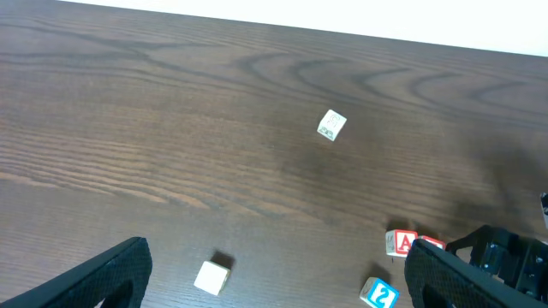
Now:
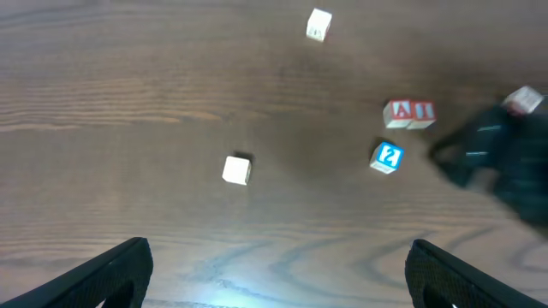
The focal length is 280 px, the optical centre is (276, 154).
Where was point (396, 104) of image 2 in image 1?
[400, 235]
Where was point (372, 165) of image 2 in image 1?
[362, 298]
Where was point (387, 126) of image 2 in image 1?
[387, 253]
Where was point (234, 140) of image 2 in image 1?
[217, 236]
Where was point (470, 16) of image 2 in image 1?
[491, 142]
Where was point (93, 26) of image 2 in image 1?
[103, 79]
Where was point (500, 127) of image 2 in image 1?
moved
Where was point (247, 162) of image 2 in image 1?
[225, 271]
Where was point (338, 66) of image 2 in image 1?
[344, 172]
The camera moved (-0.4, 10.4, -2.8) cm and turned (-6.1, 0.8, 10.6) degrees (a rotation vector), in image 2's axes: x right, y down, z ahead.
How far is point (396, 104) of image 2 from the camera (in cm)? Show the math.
In image 1: (400, 235)
Lens distortion: small
Corrected for the turn = (400, 235) rotated by (6.1, -0.8, -10.6) degrees = (403, 180)
Disparity in y = 180 - 104 = 76 px
Pixels from centre = 180 - 154 = 26 px
Depth = (focal length · move down - pixels from centre · move ahead) / disparity = (280 · 10.4 - 26 · (-2.8)) / 76 = (2912 - (-72.8)) / 76 = 2984.8 / 76 = 39.3 cm
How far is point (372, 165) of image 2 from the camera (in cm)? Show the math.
In image 1: (362, 298)
Lens distortion: small
Corrected for the turn = (362, 298) rotated by (6.1, -0.8, -10.6) degrees = (375, 245)
Disparity in y = 245 - 165 = 80 px
Pixels from centre = 245 - 154 = 91 px
Depth = (focal length · move down - pixels from centre · move ahead) / disparity = (280 · 10.4 - 91 · (-2.8)) / 80 = (2912 - (-254.8)) / 80 = 3166.8 / 80 = 39.6 cm
